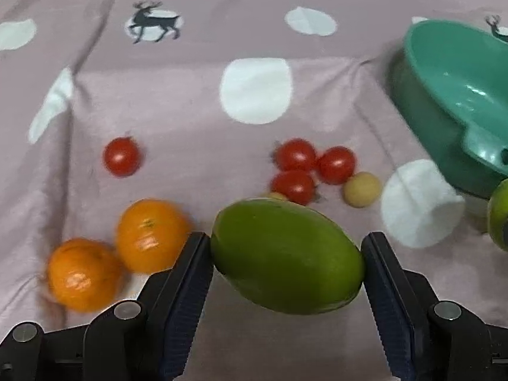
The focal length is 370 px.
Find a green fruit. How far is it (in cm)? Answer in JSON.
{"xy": [286, 258], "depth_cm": 9.8}
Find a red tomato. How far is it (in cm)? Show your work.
Pixel: (296, 183)
Opposite edges: (277, 175), (314, 194)
Size in pixels = sqrt((314 - 277)**2 + (194 - 175)**2) = 42 px
Actual size ~ 2.9 cm
Distance from the camera = focal length * actual size / size in pixels = 370 * 2.9 / 42 = 25.5 cm
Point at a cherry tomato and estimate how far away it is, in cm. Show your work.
Pixel: (336, 167)
Opposite edges: (322, 179), (351, 151)
Size in pixels = sqrt((351 - 322)**2 + (179 - 151)**2) = 40 px
Actual size ~ 3.0 cm
Distance from the camera = focal length * actual size / size in pixels = 370 * 3.0 / 40 = 27.8 cm
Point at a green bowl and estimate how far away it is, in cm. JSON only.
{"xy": [487, 113], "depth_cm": 38.3}
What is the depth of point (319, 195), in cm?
27.0
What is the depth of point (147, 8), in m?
0.416
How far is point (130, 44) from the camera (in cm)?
35.9
